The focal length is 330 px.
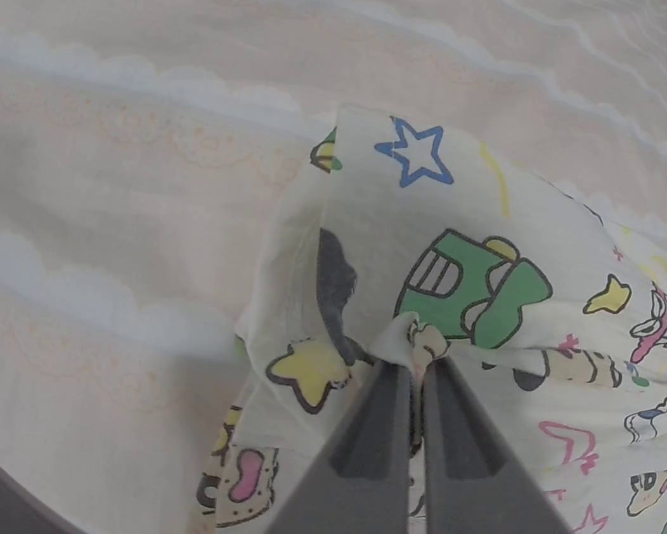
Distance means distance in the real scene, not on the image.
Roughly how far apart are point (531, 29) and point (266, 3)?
171mm

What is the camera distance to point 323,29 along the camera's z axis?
0.121 m

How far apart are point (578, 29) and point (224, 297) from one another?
0.998 ft

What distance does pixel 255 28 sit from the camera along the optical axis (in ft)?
0.377

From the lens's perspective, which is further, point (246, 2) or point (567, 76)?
point (567, 76)

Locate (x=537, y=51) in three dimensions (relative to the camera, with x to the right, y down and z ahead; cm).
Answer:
(12.3, -13.0, 14.7)

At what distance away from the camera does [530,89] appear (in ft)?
0.446

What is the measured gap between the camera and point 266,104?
110 millimetres

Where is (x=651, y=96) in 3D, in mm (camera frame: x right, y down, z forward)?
(281, -138, 176)

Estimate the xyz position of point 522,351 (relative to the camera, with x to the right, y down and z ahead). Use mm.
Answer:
(68, 35, 112)

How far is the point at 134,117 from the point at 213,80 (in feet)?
0.103

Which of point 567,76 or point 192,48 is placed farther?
point 567,76

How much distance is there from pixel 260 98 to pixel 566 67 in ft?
0.635

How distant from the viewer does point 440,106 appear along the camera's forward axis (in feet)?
0.405

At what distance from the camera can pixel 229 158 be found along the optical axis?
0.105 meters

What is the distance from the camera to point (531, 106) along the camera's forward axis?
5.23 inches

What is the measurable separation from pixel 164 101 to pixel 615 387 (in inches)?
8.81

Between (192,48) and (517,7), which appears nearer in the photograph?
(192,48)

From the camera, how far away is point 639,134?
15.5 centimetres

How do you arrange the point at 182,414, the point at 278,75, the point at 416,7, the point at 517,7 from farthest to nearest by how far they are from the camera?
the point at 517,7 → the point at 416,7 → the point at 278,75 → the point at 182,414

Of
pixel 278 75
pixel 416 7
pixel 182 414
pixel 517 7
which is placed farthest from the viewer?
pixel 517 7

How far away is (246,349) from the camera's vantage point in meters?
0.095

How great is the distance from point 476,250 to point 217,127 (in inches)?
3.87
